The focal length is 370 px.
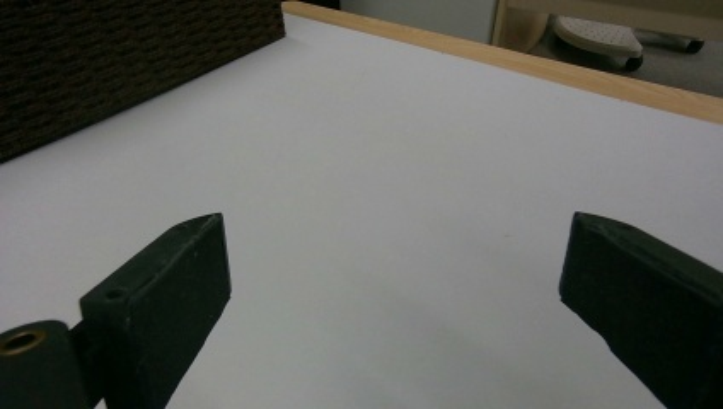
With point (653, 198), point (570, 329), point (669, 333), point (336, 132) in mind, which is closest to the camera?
point (669, 333)

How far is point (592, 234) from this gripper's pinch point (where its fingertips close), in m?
0.052

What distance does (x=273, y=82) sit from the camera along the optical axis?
0.430 m

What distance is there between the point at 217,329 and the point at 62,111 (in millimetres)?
305

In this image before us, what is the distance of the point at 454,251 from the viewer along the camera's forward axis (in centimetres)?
24.6

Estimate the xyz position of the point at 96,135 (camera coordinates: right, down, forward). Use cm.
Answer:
(-27.1, -7.0, 37.7)

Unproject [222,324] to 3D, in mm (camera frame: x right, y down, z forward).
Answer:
(-82, 72, 219)

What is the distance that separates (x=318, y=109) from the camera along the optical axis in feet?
1.253

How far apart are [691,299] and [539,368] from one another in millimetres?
147

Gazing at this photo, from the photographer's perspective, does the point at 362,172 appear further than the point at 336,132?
No

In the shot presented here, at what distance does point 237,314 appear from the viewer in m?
0.224

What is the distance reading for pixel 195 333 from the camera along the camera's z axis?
0.077m

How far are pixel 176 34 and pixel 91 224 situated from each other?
24.0cm

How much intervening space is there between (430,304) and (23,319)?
0.830 ft

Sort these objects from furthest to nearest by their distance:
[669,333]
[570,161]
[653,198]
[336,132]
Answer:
[336,132] > [570,161] > [653,198] > [669,333]

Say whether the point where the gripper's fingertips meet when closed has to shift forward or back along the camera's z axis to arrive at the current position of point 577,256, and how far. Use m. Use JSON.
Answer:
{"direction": "back", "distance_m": 0.023}

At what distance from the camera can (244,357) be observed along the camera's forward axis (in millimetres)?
205

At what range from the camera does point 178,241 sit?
0.254 ft

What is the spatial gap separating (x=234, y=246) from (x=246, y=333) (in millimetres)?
69

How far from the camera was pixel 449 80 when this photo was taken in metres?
0.406

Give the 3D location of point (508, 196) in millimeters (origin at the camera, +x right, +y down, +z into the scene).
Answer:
(111, -5, 277)

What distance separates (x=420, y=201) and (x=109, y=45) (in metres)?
0.347

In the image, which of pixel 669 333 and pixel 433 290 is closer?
pixel 669 333

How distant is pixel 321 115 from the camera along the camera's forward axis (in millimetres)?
374

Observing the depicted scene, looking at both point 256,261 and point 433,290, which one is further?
point 256,261

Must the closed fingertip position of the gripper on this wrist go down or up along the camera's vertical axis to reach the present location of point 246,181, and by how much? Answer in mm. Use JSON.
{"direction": "up", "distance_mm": 26}

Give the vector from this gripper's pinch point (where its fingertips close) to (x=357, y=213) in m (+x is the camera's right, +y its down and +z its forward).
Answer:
(-0.012, 0.001, 0.164)
